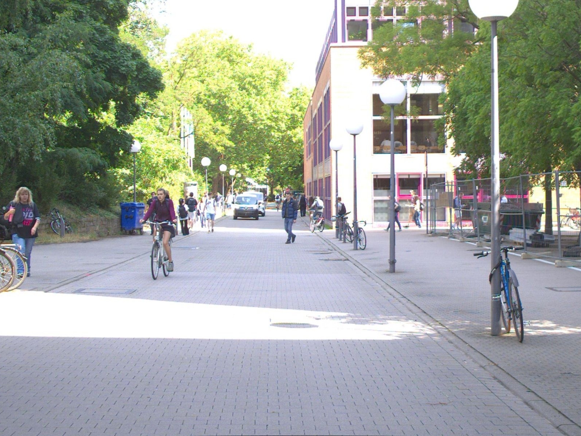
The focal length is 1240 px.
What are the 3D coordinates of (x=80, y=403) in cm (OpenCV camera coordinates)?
(-160, 141, 950)

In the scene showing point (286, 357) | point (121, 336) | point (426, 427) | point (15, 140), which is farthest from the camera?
point (15, 140)

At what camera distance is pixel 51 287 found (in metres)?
20.8

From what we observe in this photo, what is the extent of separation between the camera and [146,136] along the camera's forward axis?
200 ft

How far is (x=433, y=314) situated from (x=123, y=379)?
7.11m

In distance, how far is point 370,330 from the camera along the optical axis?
15.1 m

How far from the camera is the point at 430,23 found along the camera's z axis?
165ft

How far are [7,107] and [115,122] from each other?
1644 cm

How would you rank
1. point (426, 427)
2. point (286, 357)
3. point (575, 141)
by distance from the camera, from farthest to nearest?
point (575, 141) → point (286, 357) → point (426, 427)

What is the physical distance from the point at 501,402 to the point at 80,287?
41.3 ft

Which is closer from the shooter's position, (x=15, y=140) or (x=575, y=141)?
(x=575, y=141)

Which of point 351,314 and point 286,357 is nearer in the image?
point 286,357

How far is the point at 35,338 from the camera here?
44.7 ft

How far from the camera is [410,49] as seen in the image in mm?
43122

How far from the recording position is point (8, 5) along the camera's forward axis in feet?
115

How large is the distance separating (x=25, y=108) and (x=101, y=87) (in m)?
7.38

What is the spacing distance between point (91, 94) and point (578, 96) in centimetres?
2190

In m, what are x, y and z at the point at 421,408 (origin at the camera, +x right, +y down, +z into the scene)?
(0.98, 1.42, 9.33)

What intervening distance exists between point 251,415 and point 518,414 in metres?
1.97

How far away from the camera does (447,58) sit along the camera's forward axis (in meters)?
47.3

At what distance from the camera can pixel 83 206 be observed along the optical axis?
159 feet

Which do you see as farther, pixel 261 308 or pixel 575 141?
pixel 575 141

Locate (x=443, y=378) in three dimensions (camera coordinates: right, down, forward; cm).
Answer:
(135, 140, 1095)
